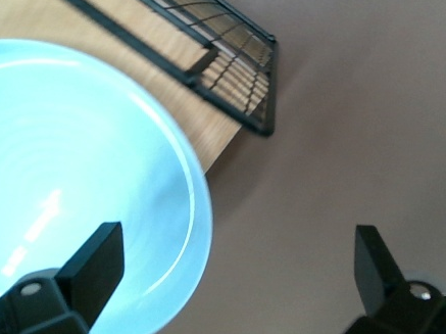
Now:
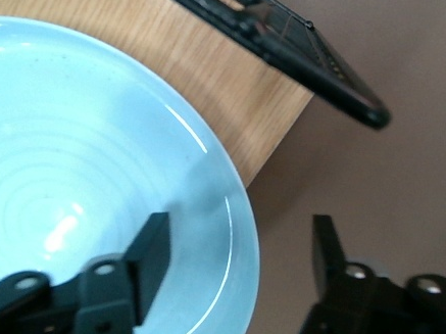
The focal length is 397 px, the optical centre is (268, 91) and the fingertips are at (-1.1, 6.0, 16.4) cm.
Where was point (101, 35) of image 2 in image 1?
[98, 52]
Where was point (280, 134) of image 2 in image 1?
[231, 133]
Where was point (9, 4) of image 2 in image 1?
[29, 25]
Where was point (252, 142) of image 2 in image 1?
[211, 137]
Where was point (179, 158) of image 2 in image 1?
[153, 148]
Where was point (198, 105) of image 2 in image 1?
[171, 108]
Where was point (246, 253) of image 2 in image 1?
[202, 226]
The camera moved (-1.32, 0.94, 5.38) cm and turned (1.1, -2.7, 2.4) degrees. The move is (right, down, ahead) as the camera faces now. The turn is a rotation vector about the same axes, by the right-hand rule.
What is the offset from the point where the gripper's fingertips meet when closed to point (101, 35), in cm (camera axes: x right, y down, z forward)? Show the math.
Match in image 1: (98, 52)
Lens distortion: small
Corrected for the turn = (98, 52) rotated by (-1.1, 2.7, -2.4) degrees = (119, 67)
Disparity in y = 67 - 35 = 32 px
Pixels from centre = 67 - 91 = -24 px
Depth = (focal length * move down - pixels from centre * move ahead) / disparity = (397 * 0.94 - (-24) * 5.38) / 32 = (373.18 - (-129.12)) / 32 = 502.3 / 32 = 15.7 cm
Right of the camera = (x - centre x) * depth / focal length = (101 - 268) * 15.7 / 397 = -6.6 cm
Down from the camera = (y - centre y) * depth / focal length = (35 - 91) * 15.7 / 397 = -2.2 cm
Offset = (right, down, depth) - fingertips = (-6.6, -2.2, 15.7) - (-1.1, 6.0, 16.4) = (-5.5, -8.2, -0.7) cm
Would the fingertips close on that exact spot? no
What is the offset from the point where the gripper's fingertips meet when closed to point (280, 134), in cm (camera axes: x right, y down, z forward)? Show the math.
Match in image 1: (231, 133)
Lens distortion: small
Corrected for the turn = (231, 133) rotated by (-1.1, 2.7, -2.4) degrees = (252, 142)
Disparity in x = 252 - 280 = -28 px
Pixels from centre = 252 - 268 = -16 px
Depth = (focal length * move right - pixels from centre * move ahead) / disparity = (397 * (-1.32) - (-16) * 5.38) / (-28) = (-524.04 - (-86.08)) / (-28) = -437.96 / (-28) = 15.6 cm
Right of the camera = (x - centre x) * depth / focal length = (280 - 268) * 15.6 / 397 = 0.5 cm
Down from the camera = (y - centre y) * depth / focal length = (134 - 91) * 15.6 / 397 = 1.7 cm
Offset = (right, down, depth) - fingertips = (0.5, 1.7, 15.6) - (-1.1, 6.0, 16.4) = (1.6, -4.3, -0.8) cm
Would the fingertips close on that exact spot? no
